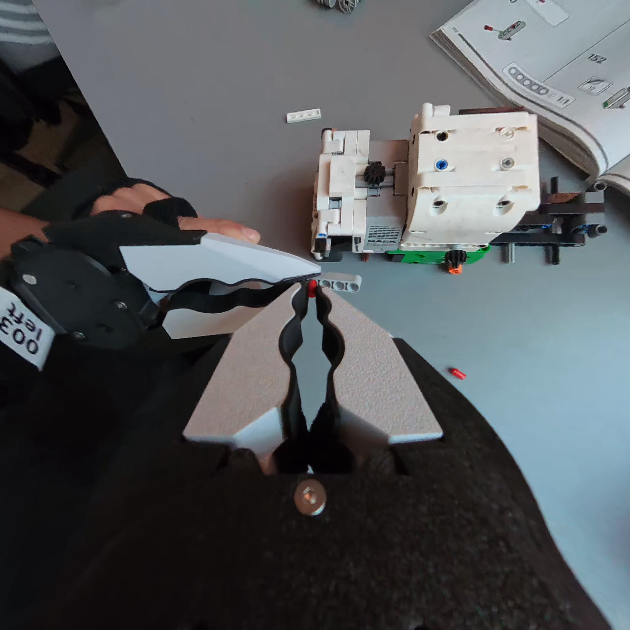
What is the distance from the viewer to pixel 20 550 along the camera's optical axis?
0.154m

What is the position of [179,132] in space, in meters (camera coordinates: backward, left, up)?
(-0.267, 0.137, 0.184)

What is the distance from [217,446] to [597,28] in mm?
404

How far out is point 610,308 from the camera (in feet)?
0.654

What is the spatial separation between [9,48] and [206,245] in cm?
96.0

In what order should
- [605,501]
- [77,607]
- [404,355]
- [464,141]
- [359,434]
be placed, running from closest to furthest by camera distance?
[77,607], [359,434], [404,355], [464,141], [605,501]

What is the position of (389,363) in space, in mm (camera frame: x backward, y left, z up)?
(-84, -24, -15)

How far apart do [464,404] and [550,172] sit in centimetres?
25.3

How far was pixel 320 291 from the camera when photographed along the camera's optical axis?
12.6cm

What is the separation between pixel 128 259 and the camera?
0.135m

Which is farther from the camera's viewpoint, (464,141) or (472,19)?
(472,19)

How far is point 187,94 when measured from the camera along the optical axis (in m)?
0.270

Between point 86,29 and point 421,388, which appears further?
point 86,29

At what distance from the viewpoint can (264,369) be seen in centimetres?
8.2

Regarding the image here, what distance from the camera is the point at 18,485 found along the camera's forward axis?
0.519ft

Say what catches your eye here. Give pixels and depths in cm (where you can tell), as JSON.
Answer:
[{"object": "white plate", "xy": [303, 115], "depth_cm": 24.8}, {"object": "small red pin", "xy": [312, 292]}, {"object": "light grey beam", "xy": [340, 283], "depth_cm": 15.2}]

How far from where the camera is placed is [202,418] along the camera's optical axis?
0.068m

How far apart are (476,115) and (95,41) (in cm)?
41.2
